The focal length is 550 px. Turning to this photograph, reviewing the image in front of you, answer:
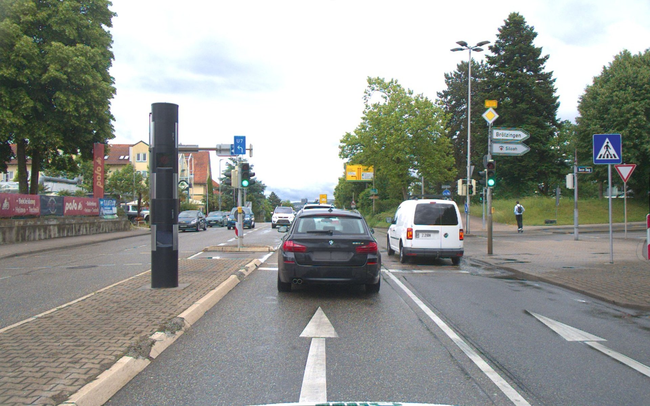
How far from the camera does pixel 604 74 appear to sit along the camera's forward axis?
5237 centimetres

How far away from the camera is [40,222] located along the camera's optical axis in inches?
1006

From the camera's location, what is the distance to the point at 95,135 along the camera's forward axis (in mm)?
37532

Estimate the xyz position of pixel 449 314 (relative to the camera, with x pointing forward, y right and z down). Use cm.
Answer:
(804, 175, 160)

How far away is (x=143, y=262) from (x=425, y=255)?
25.8ft

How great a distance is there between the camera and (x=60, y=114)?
36.0m

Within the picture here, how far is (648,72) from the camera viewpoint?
1931 inches

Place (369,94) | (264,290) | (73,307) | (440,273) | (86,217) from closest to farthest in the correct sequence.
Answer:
(73,307)
(264,290)
(440,273)
(86,217)
(369,94)

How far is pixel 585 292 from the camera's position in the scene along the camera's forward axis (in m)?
10.1

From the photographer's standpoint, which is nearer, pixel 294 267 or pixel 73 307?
pixel 73 307

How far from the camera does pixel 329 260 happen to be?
8.71 meters

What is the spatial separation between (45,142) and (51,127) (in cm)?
210

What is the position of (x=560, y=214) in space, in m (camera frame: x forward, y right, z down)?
(46.20, 19.45, 1.17)

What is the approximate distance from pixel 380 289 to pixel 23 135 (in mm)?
30199

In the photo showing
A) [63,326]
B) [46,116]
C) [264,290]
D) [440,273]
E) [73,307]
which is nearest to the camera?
[63,326]

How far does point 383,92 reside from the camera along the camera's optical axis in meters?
53.4

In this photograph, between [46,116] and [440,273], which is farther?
[46,116]

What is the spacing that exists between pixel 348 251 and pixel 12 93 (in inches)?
1306

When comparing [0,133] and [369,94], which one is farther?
[369,94]

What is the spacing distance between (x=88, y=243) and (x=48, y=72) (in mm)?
12575

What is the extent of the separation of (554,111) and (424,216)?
47954 millimetres

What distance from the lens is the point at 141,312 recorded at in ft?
23.6

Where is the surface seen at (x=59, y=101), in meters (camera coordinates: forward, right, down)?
(32.98, -16.36, -5.65)
